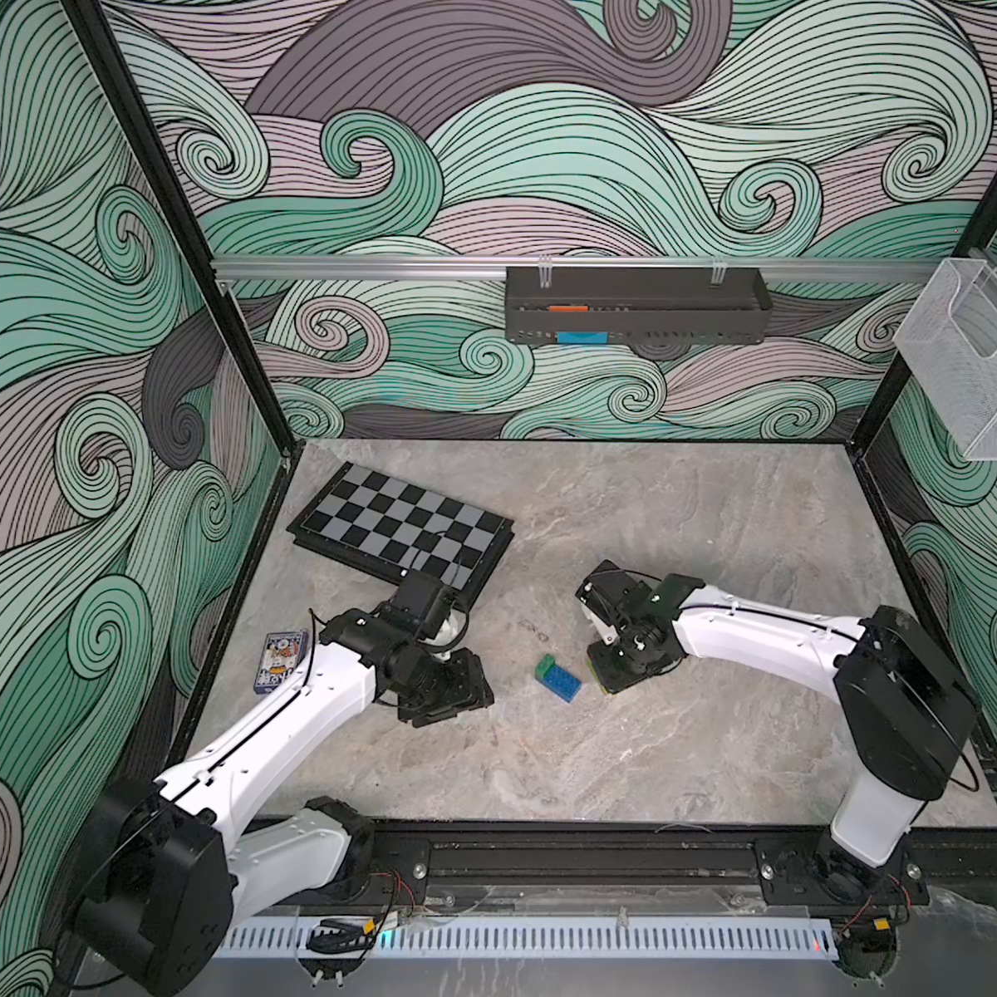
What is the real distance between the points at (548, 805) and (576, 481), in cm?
57.7
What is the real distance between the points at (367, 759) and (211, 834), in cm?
46.7
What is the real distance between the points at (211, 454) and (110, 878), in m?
0.74
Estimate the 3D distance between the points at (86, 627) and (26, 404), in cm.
27.2
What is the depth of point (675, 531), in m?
1.10
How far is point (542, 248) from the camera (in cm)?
96.9
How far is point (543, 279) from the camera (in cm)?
96.4
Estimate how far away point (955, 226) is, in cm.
94.0
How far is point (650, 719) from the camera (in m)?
0.88
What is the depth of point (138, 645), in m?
0.83
